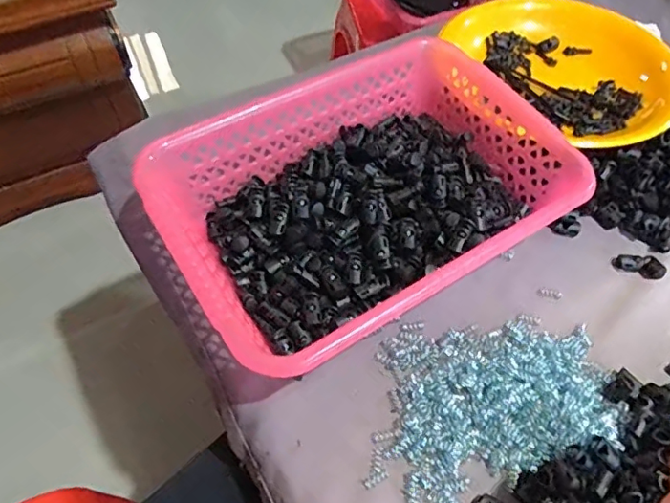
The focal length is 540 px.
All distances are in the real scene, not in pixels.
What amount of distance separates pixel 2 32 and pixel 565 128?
0.758 metres

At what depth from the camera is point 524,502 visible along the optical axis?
0.345 meters

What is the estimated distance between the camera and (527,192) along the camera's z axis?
1.535 ft

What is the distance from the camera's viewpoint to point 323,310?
0.397 meters

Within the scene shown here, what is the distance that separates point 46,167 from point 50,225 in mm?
125

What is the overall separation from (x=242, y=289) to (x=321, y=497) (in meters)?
0.160

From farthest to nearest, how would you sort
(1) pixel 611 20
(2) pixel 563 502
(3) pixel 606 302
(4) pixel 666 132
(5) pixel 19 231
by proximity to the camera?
(5) pixel 19 231
(1) pixel 611 20
(4) pixel 666 132
(3) pixel 606 302
(2) pixel 563 502

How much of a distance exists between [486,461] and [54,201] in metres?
1.006

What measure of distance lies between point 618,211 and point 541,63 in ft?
0.706

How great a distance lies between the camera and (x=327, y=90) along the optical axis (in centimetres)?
47.2

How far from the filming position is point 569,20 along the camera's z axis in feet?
1.924

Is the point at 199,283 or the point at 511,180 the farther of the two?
the point at 511,180

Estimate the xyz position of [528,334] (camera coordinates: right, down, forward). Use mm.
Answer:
(149, 64, 409)

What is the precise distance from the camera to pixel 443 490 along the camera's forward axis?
0.352m

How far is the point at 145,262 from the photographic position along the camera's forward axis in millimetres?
456

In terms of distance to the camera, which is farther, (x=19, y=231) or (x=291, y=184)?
(x=19, y=231)

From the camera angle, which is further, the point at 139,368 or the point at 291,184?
the point at 139,368

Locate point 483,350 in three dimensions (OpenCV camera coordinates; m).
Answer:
(0.111, 0.074, 0.400)

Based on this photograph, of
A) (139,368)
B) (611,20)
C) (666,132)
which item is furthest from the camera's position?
(139,368)

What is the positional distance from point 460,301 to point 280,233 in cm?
15.4

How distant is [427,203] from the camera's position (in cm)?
43.5

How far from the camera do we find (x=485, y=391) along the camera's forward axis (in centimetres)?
37.8

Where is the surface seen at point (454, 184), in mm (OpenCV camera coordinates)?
(99, -56, 444)
